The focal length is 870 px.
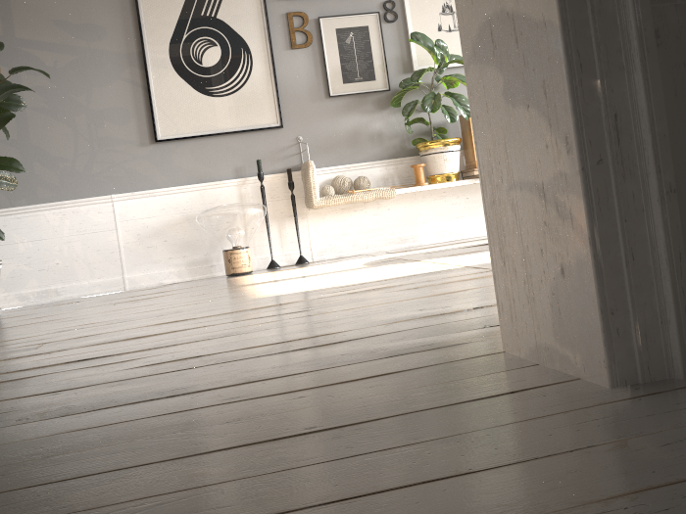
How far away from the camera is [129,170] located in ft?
17.8

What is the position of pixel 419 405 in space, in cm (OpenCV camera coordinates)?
(12, 23, 133)

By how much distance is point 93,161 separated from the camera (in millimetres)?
5382

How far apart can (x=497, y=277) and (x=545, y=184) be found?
0.32 meters

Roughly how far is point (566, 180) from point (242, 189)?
4.40 m

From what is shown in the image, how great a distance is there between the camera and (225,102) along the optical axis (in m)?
5.50

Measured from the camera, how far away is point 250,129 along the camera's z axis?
18.1 feet

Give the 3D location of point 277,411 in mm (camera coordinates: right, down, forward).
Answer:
(-106, 252, 1432)

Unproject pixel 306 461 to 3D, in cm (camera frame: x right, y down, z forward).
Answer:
(-5, 26, 113)

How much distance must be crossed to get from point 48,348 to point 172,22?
315 centimetres

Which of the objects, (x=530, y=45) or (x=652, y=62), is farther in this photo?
(x=530, y=45)

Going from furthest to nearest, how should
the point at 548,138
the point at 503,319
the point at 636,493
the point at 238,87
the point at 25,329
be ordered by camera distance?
the point at 238,87
the point at 25,329
the point at 503,319
the point at 548,138
the point at 636,493

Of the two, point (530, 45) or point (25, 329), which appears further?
point (25, 329)

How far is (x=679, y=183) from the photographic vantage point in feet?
4.30

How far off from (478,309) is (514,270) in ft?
2.45

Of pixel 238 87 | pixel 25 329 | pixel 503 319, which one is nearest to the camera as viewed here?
pixel 503 319

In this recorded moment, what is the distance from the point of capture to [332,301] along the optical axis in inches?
120

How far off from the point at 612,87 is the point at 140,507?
33.4 inches

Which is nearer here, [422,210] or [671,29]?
[671,29]

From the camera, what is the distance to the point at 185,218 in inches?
216

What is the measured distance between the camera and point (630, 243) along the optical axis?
4.09ft

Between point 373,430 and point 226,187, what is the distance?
14.5ft

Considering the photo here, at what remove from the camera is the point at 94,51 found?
5.36 metres
